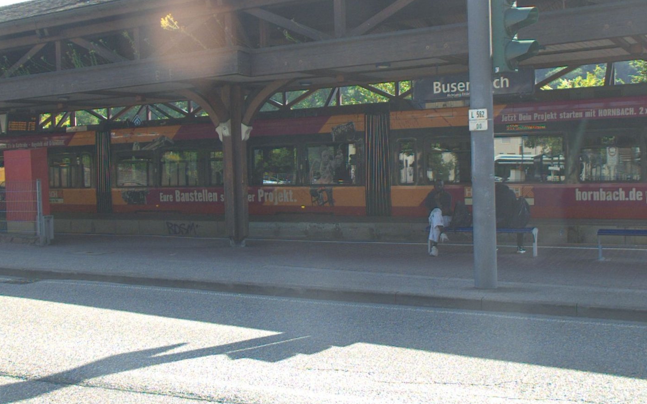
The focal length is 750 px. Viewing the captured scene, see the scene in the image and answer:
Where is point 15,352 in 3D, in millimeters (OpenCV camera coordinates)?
(-2737, 1271, 6603)

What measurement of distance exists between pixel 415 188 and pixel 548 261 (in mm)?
9736

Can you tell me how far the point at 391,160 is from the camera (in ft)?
71.3

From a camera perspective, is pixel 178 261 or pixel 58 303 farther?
pixel 178 261

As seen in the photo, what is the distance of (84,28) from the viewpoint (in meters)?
17.6

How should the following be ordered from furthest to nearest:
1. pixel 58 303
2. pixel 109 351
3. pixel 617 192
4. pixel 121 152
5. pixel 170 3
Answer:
pixel 121 152, pixel 617 192, pixel 170 3, pixel 58 303, pixel 109 351

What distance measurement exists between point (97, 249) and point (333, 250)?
492cm

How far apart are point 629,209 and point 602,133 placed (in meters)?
1.89

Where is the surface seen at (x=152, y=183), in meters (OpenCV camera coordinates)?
(-6.21, -0.65, 26.86)

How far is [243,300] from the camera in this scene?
9.15m

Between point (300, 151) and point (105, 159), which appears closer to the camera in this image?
point (300, 151)

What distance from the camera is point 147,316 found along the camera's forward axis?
827 cm

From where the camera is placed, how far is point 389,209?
71.8ft

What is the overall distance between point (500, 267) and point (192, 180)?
659 inches

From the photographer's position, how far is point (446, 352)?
6.51 metres

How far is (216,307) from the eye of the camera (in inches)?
347

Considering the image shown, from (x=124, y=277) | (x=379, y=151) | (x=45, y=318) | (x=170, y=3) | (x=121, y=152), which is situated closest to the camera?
(x=45, y=318)

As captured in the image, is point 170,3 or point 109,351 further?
point 170,3

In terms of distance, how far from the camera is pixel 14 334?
7.31 meters

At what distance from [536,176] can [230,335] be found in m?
14.3

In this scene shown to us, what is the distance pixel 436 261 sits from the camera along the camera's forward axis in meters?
12.1

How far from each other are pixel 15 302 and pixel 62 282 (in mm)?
1664

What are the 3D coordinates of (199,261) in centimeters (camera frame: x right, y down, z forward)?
(-210, 95, 1257)
